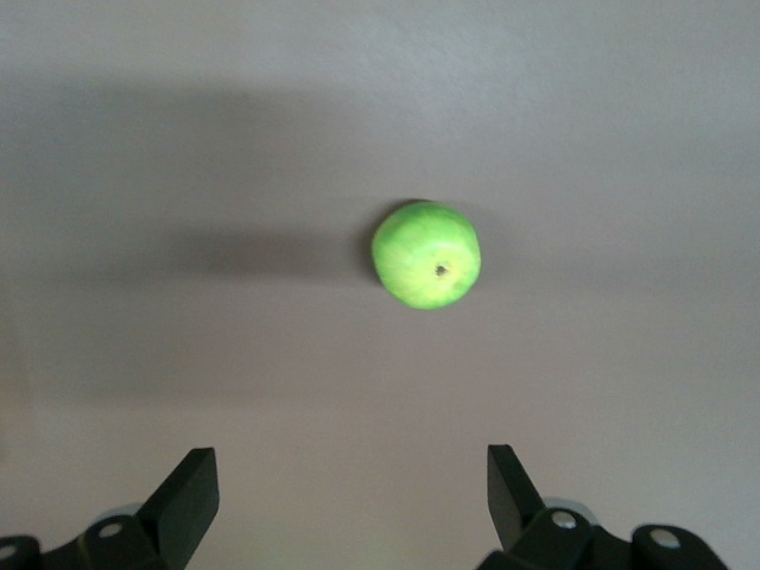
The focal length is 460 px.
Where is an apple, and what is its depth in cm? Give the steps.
Position in the image: (425, 248)
Opposite edges: (409, 203), (444, 305)
Apparent size = √((444 - 409)² + (305 - 203)²) = 108 px
Actual size ≈ 8.0 cm
Depth = focal length × actual size / apparent size = 460 × 8.0 / 108 = 34.1 cm
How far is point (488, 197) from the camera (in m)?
0.37
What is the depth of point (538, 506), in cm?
11.4
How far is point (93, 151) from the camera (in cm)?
33.1
